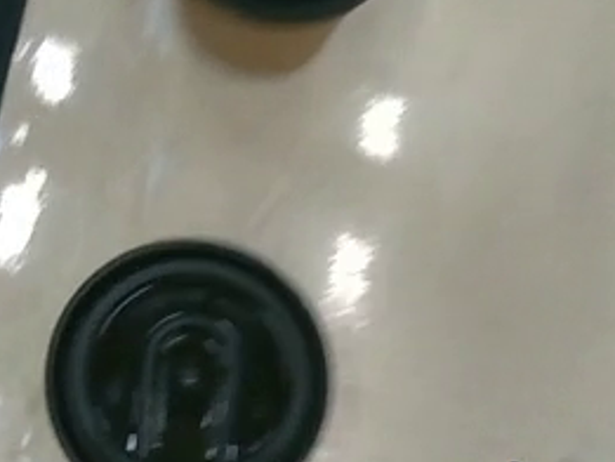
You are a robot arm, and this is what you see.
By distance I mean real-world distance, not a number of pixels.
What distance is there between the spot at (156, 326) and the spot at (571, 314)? Around 20.4 centimetres
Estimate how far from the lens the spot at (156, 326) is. Around 27.6 centimetres
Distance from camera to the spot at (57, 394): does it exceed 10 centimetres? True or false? True
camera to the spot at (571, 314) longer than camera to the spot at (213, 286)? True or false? True
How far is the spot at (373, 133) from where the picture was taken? Around 41.2 centimetres
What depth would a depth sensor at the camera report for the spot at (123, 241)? Around 38.4 centimetres
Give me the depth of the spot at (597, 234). Around 41.6 centimetres
